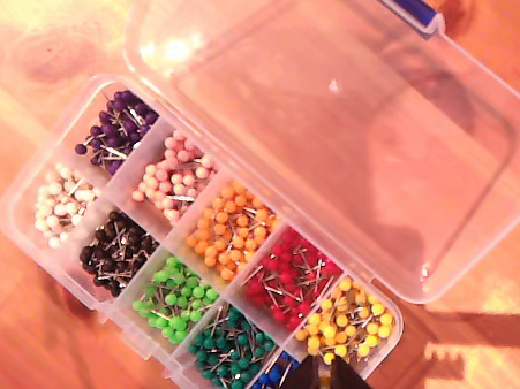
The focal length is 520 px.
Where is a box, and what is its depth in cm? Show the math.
Location: (385, 147)
Opposite edges: (126, 50), (420, 301)
Apparent size = sqrt((420 - 126)**2 + (301 - 50)**2) = 387 px
Actual size ~ 13.1 cm
Distance = focal length * actual size / apparent size = 520 * 13.1 / 387 = 17.6 cm
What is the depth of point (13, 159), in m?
0.189
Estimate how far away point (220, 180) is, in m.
0.171
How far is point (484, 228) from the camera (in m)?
0.172
